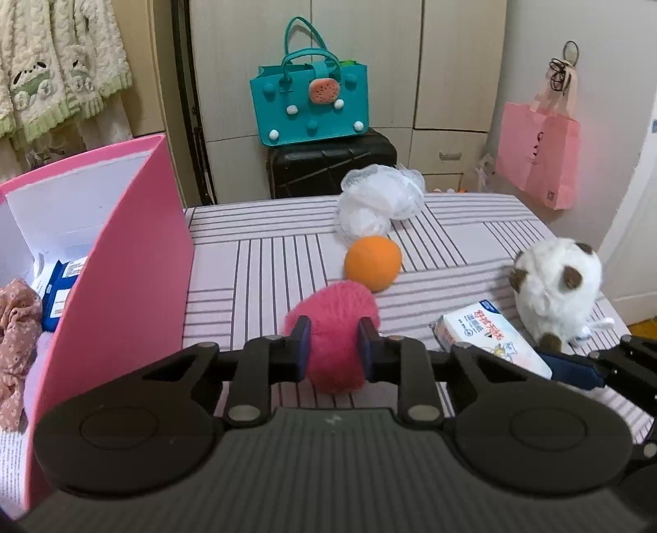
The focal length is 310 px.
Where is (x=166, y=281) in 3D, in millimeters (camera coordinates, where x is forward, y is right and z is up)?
(174, -105, -18)

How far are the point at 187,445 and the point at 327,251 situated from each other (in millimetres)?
225

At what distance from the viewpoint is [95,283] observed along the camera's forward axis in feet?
0.295

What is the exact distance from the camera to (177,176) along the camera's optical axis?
3.432 ft

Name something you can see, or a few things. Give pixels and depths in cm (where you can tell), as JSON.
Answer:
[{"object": "pink box", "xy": [123, 262], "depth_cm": 11.8}, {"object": "white mesh pouf", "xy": [380, 200]}, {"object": "teal bag", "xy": [310, 106], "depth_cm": 71.4}, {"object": "pink paper bag", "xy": [538, 151], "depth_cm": 71.0}, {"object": "orange ball", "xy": [373, 262], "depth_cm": 21.2}, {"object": "fuzzy pink ball", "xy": [335, 328], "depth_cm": 12.9}]

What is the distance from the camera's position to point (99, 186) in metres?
0.196

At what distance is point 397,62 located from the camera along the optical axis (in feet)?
2.687

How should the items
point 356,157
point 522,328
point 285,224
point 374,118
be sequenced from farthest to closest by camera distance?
point 374,118 → point 356,157 → point 285,224 → point 522,328

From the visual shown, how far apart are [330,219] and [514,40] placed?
1076 millimetres

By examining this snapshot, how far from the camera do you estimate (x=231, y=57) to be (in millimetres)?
721

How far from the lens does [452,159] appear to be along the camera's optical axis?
1.091 metres

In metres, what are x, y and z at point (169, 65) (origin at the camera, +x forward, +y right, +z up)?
(0.820, -0.572, 0.662)

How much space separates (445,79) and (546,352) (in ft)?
3.290

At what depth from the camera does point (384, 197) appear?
0.241m

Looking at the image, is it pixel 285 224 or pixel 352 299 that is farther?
pixel 285 224

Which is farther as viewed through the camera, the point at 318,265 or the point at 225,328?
the point at 318,265

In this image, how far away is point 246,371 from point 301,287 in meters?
0.151

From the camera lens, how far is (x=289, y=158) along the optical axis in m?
0.754
